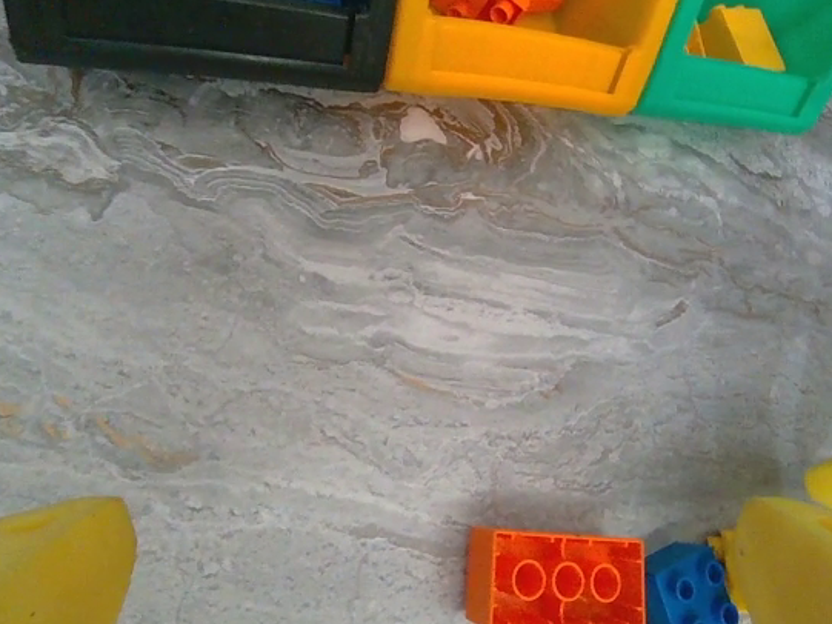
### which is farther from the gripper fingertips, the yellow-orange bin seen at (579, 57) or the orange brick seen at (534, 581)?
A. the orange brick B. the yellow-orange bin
B. the yellow-orange bin

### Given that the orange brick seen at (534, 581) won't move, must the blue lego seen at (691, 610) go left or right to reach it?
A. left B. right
A. left

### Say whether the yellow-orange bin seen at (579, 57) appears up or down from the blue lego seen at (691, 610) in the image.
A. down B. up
B. up

